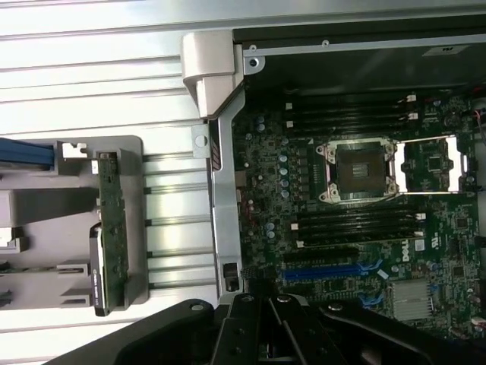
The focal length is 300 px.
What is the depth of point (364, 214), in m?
0.353
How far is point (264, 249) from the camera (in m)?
0.355
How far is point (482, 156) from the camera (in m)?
0.358
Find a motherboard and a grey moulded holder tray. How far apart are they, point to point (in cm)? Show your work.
Motherboard: pixel (357, 189), depth ≈ 35.3 cm
Grey moulded holder tray: pixel (56, 281), depth ≈ 36.3 cm
Offset in the image plane ≈ 38.1 cm
Depth offset = 36.3 − 35.3 = 1.0 cm
Distance = √(offset in the image plane² + depth offset²) = √(38.1² + 1.0²) = 38.1 cm
